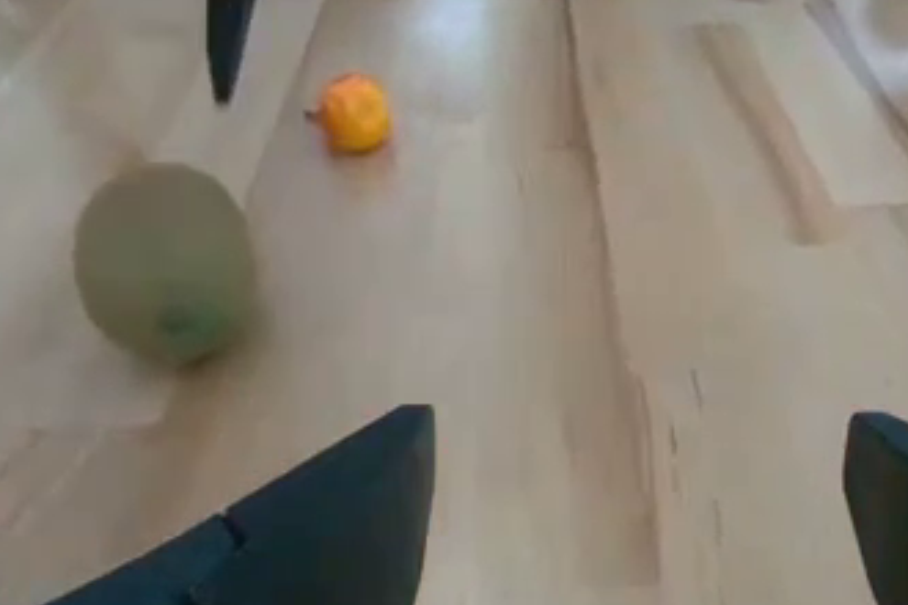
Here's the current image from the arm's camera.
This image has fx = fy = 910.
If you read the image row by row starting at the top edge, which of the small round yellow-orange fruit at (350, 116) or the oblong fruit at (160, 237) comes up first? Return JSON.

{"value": "the small round yellow-orange fruit"}

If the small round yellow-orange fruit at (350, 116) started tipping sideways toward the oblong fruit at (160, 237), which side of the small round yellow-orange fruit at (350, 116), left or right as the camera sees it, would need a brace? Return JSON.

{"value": "left"}

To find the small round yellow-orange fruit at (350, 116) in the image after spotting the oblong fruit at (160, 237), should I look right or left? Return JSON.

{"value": "right"}

